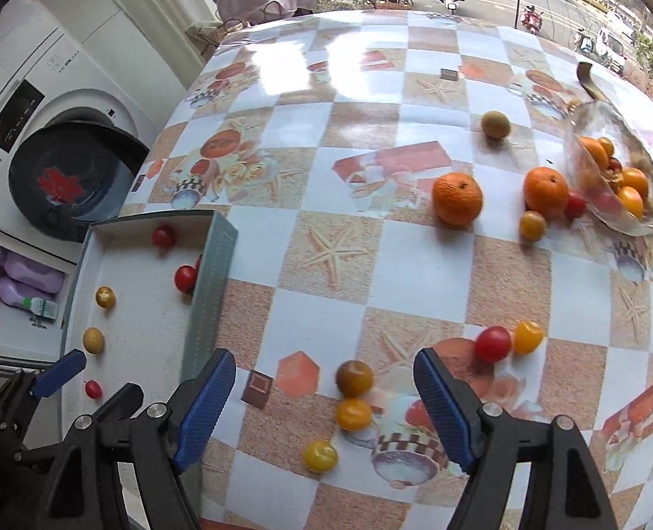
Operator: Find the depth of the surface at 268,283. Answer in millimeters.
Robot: It's roughly 205 millimeters from the lens.
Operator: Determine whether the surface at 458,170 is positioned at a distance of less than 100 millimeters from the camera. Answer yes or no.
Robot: no
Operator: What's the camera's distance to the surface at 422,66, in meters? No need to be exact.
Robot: Close to 0.24 meters.
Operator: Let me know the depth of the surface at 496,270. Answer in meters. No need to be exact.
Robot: Looks like 0.17 meters.
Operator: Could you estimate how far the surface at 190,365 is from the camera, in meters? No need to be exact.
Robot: About 0.17 meters.
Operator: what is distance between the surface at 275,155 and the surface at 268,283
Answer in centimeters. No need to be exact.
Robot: Somewhere around 12 centimeters.
